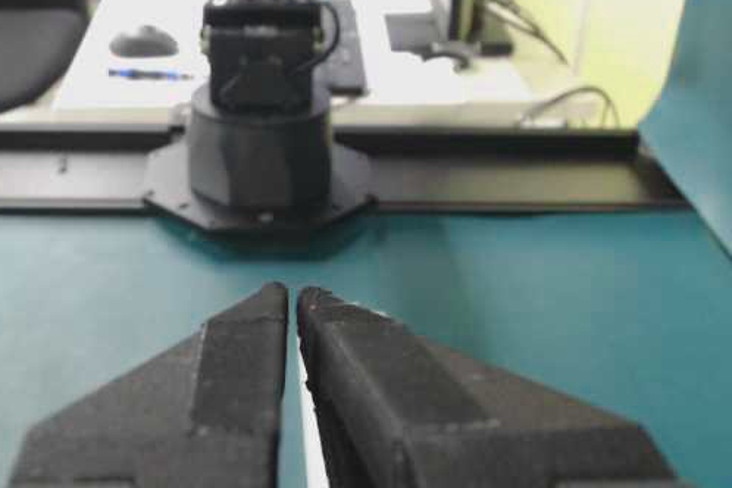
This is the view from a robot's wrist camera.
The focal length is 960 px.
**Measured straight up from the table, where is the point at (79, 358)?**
It's 0 mm up.

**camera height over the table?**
The camera is at 399 mm.

